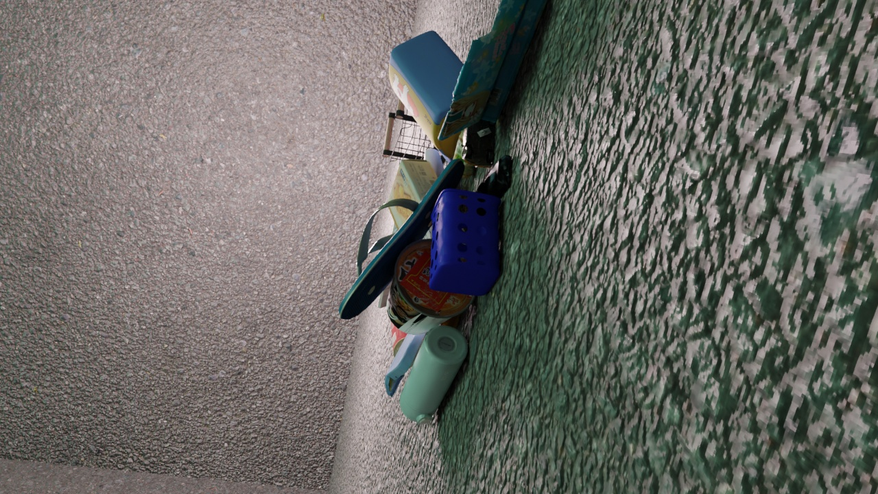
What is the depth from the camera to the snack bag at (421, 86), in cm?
112.3
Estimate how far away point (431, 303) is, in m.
0.878
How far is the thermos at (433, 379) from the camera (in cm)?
96.5
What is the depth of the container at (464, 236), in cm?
83.8
